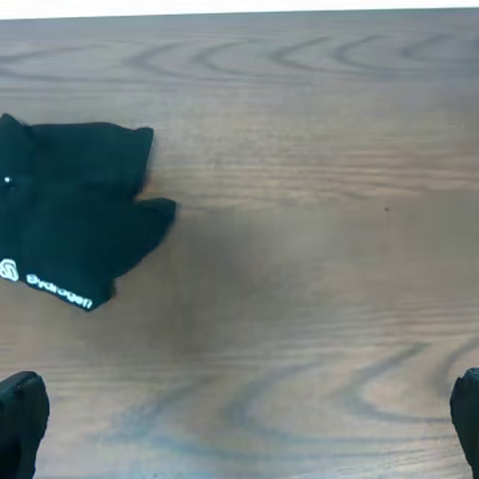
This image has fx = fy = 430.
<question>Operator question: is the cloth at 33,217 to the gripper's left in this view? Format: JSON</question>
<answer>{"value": true}</answer>
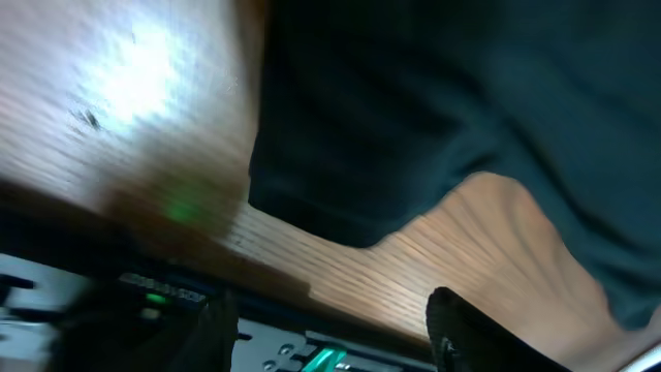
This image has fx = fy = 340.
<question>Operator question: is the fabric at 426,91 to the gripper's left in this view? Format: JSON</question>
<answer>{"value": false}</answer>
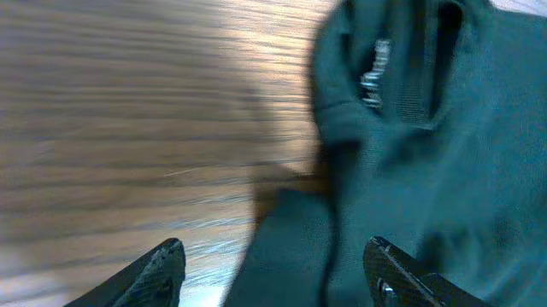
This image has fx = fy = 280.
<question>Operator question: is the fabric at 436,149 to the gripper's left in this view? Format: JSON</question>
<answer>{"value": false}</answer>
